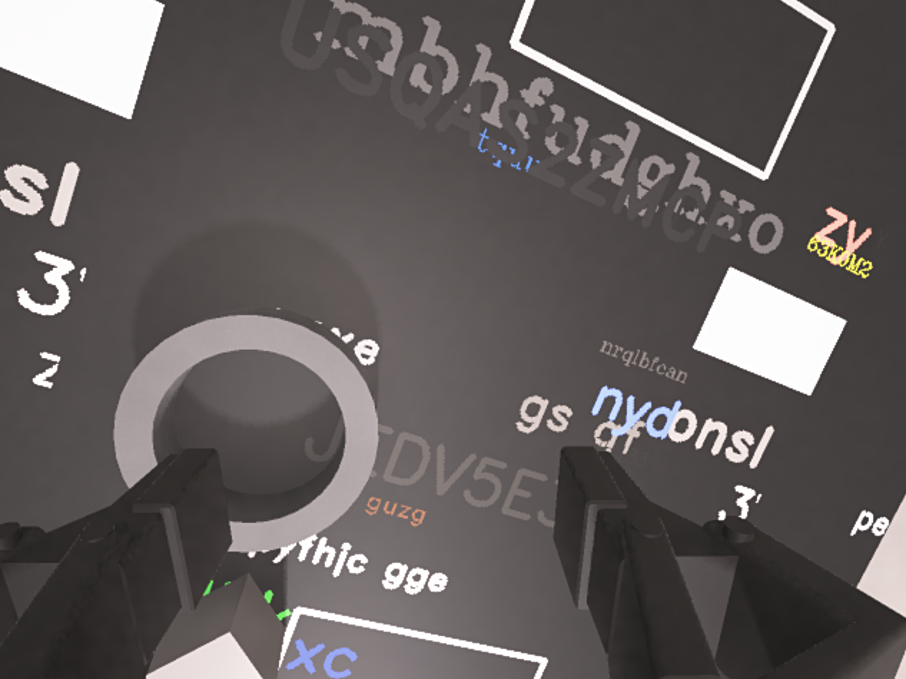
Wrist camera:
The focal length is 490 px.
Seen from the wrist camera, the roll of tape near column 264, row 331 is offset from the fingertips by 2.3 in left.
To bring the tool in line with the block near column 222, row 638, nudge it left.
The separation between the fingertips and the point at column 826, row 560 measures 13.0 in.
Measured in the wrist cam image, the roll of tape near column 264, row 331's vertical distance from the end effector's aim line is 0.4 in up.
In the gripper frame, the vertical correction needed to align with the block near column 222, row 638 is 4.5 in down.
